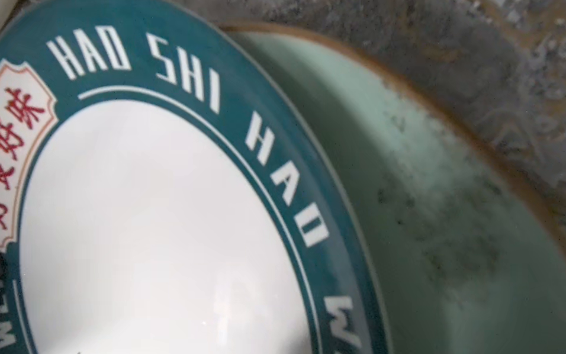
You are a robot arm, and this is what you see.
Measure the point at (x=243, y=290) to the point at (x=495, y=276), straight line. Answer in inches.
Around 2.6 in
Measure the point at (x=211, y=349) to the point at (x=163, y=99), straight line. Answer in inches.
Around 2.7 in
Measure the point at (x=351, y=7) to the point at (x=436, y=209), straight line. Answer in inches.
Around 2.1 in
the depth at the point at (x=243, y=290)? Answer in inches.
Around 4.4 in
